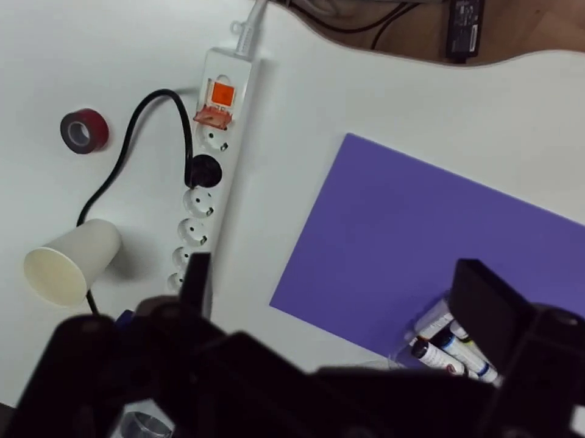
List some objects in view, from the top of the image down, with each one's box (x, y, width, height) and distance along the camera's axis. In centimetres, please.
1. black power adapter: [445, 0, 39, 63]; 96.8 cm
2. white power strip: [167, 48, 92, 243]; 45.7 cm
3. red tape roll: [60, 108, 49, 46]; 53.4 cm
4. black power plug: [191, 154, 32, 34]; 48.5 cm
5. white paper cup: [24, 219, 97, 88]; 52.5 cm

